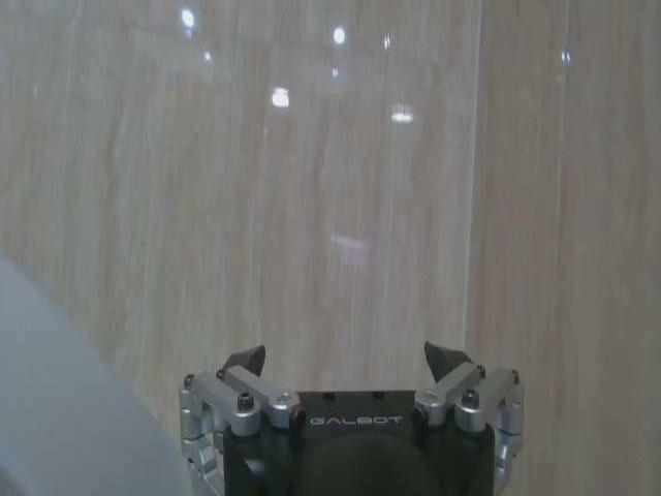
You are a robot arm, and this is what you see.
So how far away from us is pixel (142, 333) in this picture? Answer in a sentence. The camera is separated from pixel (142, 333) by 60.2 cm.
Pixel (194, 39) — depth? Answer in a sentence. Pixel (194, 39) sits 63.7 cm from the camera.
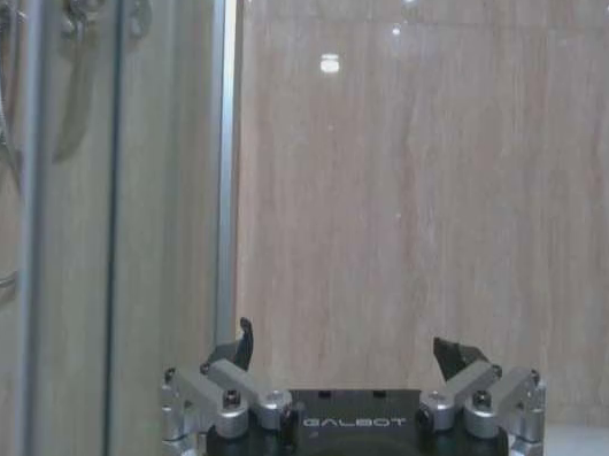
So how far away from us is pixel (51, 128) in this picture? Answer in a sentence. The camera is separated from pixel (51, 128) by 34.8 cm.
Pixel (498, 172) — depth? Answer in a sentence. Pixel (498, 172) sits 73.2 cm from the camera.
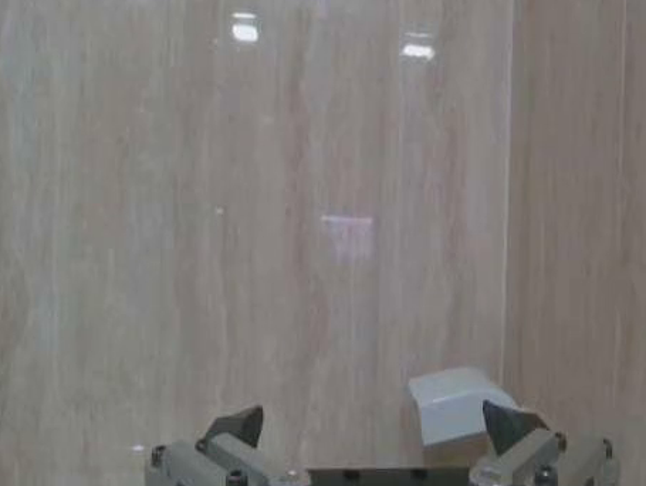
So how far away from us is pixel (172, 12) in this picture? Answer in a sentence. The camera is separated from pixel (172, 12) by 63.7 cm.
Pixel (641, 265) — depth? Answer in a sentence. Pixel (641, 265) sits 33.8 cm from the camera.
